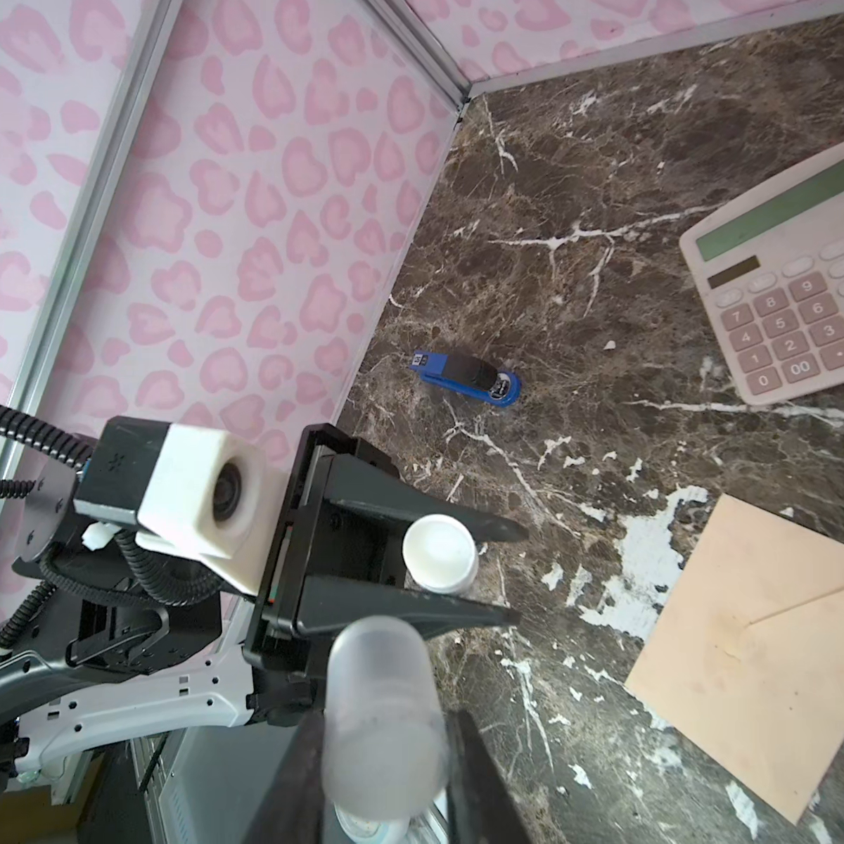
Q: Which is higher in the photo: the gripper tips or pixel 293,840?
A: the gripper tips
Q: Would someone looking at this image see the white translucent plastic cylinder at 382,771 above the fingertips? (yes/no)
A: no
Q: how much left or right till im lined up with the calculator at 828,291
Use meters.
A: right: 0.32 m
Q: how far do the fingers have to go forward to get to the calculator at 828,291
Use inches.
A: 11 in
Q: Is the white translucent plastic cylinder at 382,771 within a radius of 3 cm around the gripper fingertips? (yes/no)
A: yes
